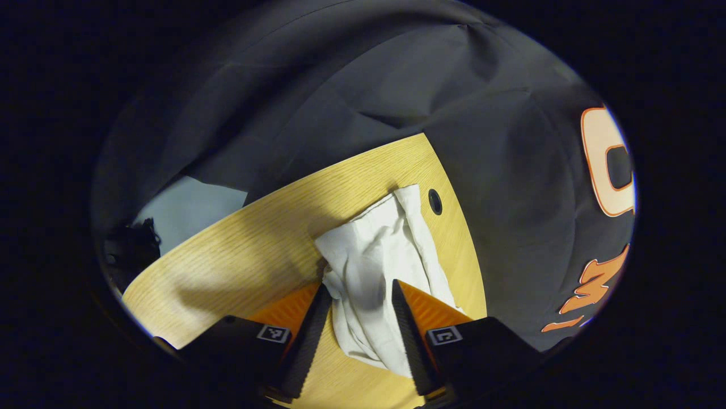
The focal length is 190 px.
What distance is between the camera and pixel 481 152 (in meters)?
0.35

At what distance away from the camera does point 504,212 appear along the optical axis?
381mm

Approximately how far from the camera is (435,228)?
1.052ft

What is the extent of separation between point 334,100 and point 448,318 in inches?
14.50

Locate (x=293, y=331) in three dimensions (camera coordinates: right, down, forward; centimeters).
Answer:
(-3.3, 6.8, 6.4)

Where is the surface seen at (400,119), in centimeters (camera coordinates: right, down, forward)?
(7.7, -20.3, 32.3)

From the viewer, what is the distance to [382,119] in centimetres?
31.5

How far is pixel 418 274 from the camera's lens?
8.82 inches

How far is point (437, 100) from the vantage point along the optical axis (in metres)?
0.28

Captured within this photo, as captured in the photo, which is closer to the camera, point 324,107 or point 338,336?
point 338,336

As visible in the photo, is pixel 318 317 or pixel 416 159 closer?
pixel 318 317

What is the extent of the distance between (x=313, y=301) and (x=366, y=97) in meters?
0.34

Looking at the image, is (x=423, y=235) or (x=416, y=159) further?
(x=416, y=159)

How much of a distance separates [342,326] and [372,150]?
0.25 meters

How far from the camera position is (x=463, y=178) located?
42.4cm

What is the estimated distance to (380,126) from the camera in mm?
332

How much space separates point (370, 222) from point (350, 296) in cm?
9.0

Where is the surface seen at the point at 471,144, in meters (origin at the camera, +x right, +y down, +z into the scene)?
(0.263, -0.173, 0.355)

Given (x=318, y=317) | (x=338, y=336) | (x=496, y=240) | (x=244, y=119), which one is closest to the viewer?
(x=318, y=317)

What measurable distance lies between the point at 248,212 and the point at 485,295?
82.6cm

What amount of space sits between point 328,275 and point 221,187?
80.6cm

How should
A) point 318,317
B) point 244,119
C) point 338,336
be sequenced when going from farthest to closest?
1. point 244,119
2. point 338,336
3. point 318,317

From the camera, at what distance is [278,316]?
0.08 metres
